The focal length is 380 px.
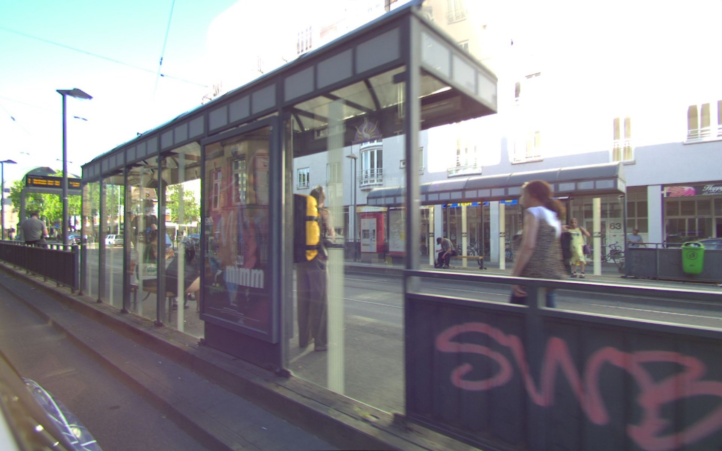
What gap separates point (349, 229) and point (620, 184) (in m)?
8.99

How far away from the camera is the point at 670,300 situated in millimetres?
7575

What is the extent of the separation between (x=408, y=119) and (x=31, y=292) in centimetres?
1028

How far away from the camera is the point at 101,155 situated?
6463 millimetres

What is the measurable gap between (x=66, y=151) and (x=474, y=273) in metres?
10.7

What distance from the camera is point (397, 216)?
2360mm

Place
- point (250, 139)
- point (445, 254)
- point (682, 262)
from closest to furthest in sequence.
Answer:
point (250, 139) < point (682, 262) < point (445, 254)

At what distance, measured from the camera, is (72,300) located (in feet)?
22.8

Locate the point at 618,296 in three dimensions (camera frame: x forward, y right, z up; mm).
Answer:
(8164, 5717, -1527)

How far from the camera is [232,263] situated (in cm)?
1857

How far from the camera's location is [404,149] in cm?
234

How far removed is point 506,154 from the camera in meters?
19.3

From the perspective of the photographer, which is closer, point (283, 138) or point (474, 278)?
point (283, 138)

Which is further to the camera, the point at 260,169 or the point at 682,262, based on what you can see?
the point at 682,262

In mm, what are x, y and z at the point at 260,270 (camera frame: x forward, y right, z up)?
(15545, -3929, -1838)

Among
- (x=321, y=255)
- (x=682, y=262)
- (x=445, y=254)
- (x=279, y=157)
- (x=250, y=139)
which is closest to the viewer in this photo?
(x=279, y=157)

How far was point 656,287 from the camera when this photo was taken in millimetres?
7886

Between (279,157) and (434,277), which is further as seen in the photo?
(434,277)

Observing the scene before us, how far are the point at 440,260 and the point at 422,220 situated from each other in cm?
1093

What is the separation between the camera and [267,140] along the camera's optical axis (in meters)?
3.23

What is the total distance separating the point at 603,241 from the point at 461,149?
445 inches

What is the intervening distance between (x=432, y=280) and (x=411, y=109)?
947cm

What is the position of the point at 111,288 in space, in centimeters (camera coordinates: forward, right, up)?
(768, -500, -128)
